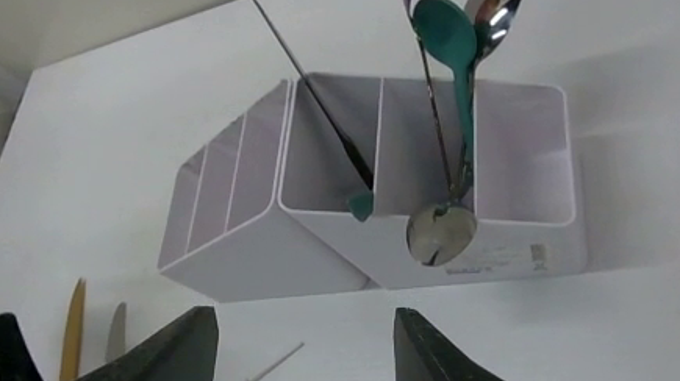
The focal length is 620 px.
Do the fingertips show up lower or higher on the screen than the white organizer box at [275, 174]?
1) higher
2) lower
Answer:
2) lower
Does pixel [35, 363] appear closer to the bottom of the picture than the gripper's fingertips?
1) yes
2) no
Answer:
1) yes
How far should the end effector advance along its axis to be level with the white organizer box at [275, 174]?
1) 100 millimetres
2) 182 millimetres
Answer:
2) 182 millimetres
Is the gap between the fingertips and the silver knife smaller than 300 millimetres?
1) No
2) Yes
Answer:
1) No
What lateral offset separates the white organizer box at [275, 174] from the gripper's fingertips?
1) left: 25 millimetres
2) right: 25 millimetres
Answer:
1) left: 25 millimetres
